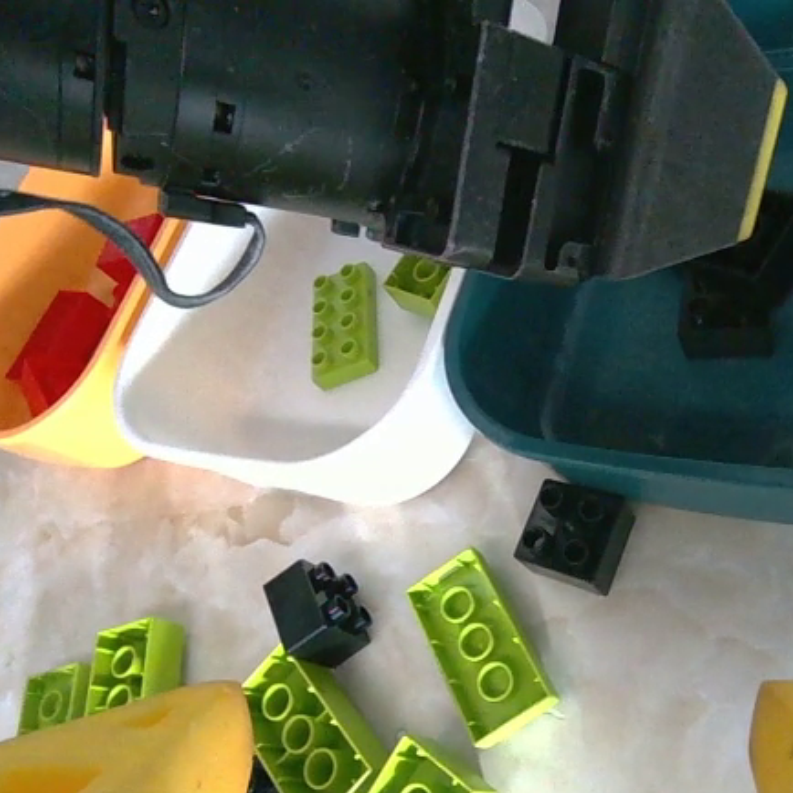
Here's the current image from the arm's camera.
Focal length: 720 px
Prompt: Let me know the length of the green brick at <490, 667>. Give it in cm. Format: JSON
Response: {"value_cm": 6.5}

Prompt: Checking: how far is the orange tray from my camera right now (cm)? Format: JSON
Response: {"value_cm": 44.3}

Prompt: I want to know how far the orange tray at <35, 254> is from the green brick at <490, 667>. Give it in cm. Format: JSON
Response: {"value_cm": 39.7}

